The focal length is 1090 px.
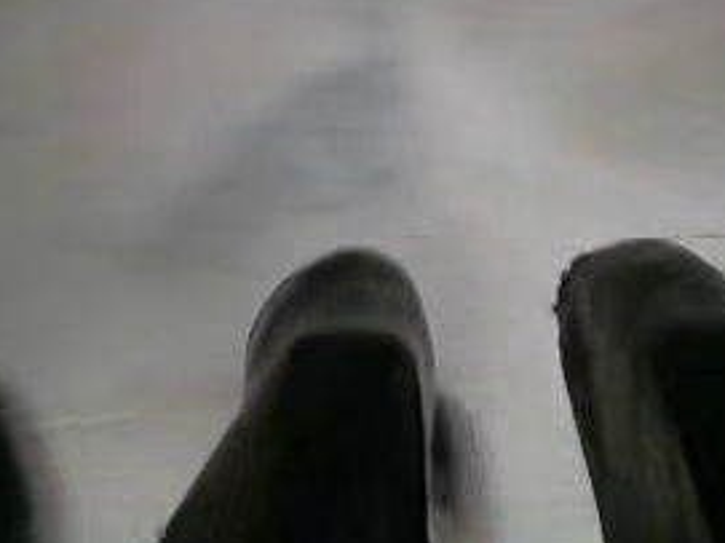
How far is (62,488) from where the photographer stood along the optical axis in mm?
668

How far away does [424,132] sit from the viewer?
2.062ft

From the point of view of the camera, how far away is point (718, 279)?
8.6 cm

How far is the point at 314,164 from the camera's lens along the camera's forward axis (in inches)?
25.32

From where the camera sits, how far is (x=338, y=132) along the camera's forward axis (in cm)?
64.2
